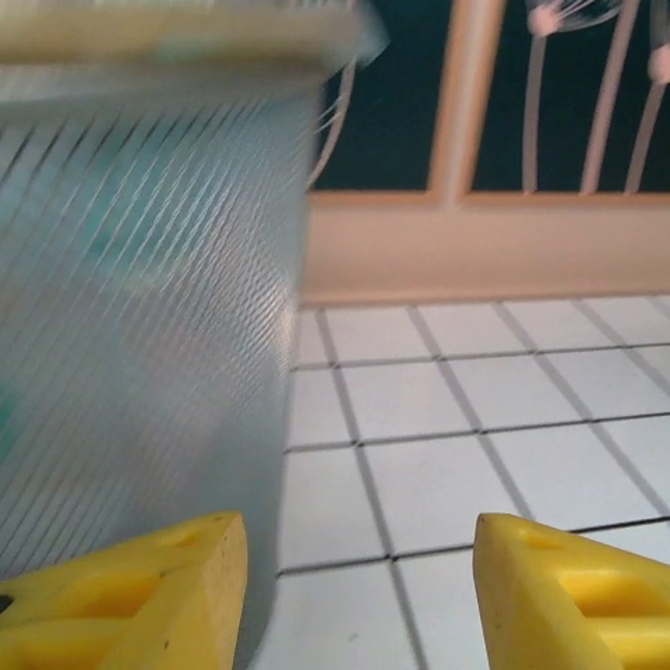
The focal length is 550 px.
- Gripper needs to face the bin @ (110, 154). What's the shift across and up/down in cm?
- 4.1 cm left and 5.9 cm up in the gripper's frame.
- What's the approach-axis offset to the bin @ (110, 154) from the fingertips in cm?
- About 2.4 cm.
